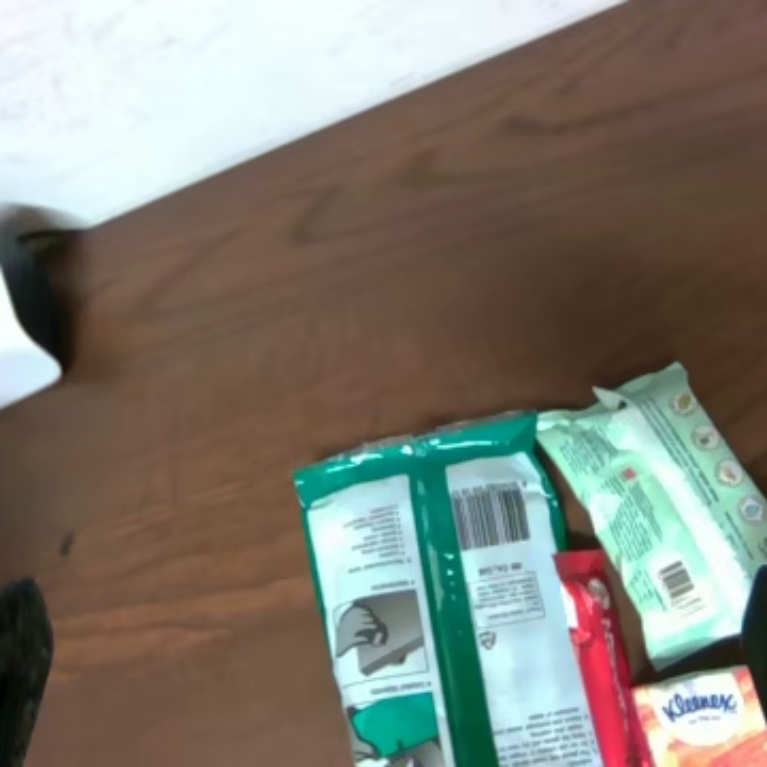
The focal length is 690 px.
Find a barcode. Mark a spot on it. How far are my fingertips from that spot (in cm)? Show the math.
Where the fingertips would meet: pixel (381, 634), depth ≈ 9.5 cm
Barcode: pixel (486, 508), depth ≈ 35.5 cm
Ahead = object depth − fingertip depth = 35.5 − 9.5 = 26.0 cm
Right of the fingertips ≈ 5.3 cm
Down from the fingertips ≈ 3.1 cm
Total distance = √(ahead² + right² + down²) = √(26.0² + 5.3² + 3.1²) = 26.7 cm
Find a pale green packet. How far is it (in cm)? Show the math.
Position in the image: (691, 529)
Edges: (603, 542), (745, 469)
Apparent size = √((745 − 603)² + (542 − 469)²) = 160 px
Real size ≈ 7.4 cm
Distance = focal length × real size ÷ apparent size = 690 × 7.4 ÷ 160 = 31.9 cm
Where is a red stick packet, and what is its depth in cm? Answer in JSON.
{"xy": [582, 565], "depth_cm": 33.5}
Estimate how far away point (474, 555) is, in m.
0.348
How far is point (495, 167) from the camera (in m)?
0.474
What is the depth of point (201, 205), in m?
0.548
